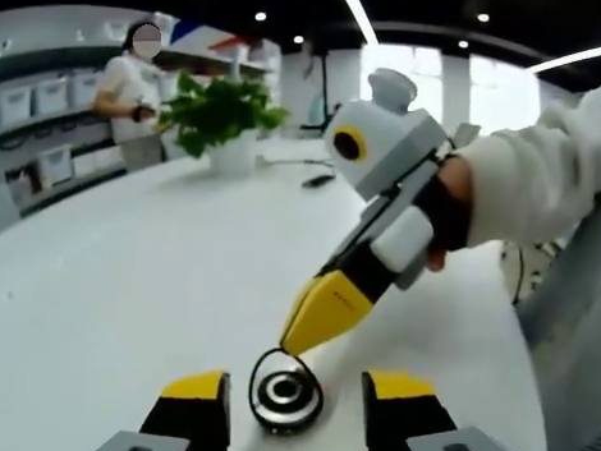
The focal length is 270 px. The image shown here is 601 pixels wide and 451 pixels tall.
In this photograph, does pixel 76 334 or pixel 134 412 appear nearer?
pixel 134 412

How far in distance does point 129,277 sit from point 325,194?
39.2 cm

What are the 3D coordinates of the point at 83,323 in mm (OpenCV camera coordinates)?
(-211, 91, 189)

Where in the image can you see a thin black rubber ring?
(256, 380)

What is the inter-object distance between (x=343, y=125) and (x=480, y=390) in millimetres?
209

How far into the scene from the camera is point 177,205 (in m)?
0.518

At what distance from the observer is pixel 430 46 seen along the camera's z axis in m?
3.935

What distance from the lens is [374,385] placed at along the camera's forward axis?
0.282 feet

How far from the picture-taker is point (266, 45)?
3.818 metres

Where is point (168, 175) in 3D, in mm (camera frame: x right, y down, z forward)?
(-456, -180, 854)

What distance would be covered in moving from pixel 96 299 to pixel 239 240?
0.655 feet

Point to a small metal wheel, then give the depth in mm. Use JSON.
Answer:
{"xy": [285, 401], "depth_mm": 124}

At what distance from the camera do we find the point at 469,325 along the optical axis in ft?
0.635

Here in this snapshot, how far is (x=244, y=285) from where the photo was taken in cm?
26.0

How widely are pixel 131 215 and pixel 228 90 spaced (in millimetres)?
403

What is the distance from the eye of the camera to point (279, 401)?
0.407 feet

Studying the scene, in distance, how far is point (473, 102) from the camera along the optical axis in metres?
4.006

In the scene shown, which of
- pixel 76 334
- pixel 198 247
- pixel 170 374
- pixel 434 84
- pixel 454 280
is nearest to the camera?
pixel 170 374

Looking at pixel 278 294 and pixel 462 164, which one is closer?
pixel 462 164
